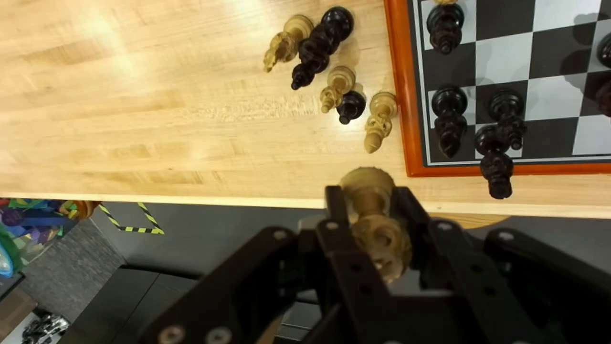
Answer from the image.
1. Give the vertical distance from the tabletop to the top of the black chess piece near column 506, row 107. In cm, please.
About 7.4 cm.
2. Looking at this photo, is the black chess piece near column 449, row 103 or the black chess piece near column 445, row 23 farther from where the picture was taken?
The black chess piece near column 449, row 103.
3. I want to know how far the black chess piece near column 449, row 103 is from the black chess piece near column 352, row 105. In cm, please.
About 9.4 cm.
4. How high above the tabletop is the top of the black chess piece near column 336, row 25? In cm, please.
About 7.9 cm.
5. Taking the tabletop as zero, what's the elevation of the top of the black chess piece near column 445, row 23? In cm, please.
About 6.9 cm.
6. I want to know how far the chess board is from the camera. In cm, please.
About 27.7 cm.
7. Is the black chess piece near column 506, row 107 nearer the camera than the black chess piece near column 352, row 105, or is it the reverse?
The black chess piece near column 506, row 107.
